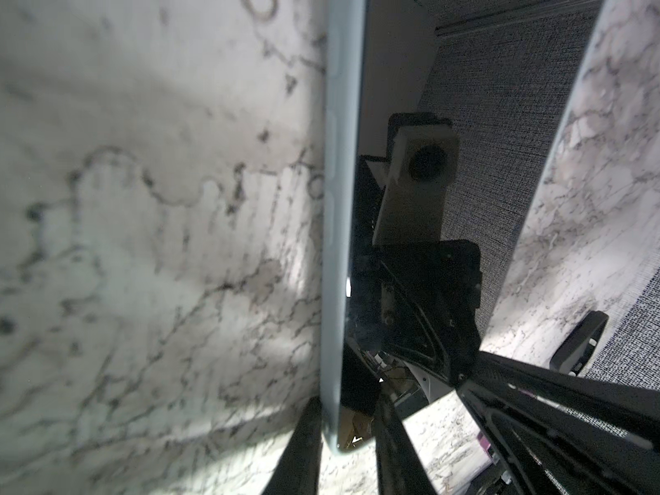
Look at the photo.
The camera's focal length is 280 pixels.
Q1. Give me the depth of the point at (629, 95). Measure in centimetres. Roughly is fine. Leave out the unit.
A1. 12

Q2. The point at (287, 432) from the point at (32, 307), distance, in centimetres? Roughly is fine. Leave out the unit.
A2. 8

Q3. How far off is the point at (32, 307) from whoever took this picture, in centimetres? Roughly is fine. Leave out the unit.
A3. 5

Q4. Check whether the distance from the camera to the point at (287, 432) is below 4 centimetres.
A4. no

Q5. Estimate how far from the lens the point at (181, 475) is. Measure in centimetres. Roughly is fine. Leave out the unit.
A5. 8

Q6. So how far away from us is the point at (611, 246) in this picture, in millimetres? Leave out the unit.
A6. 211

